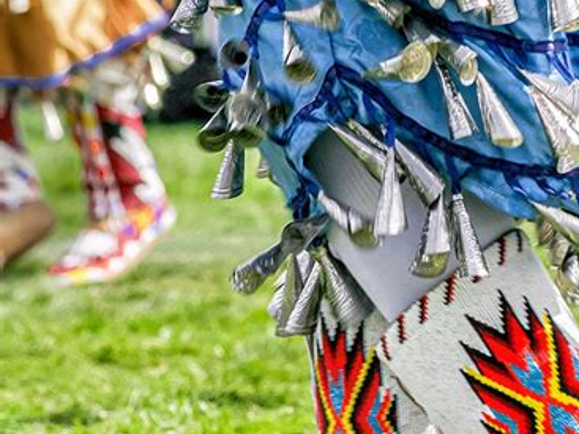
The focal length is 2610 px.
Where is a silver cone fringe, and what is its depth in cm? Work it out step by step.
Location: (390, 201)
Edges: (388, 235), (392, 147)
Apparent span = √((392 − 388)² + (235 − 147)²) = 88 px
Physical span ≈ 7.2 cm
Depth = focal length × physical span ÷ apparent span = 2610 × 7.2 ÷ 88 = 213.5 cm
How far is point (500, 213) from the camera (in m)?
2.197
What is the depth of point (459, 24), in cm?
212.0
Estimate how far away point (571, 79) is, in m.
2.156
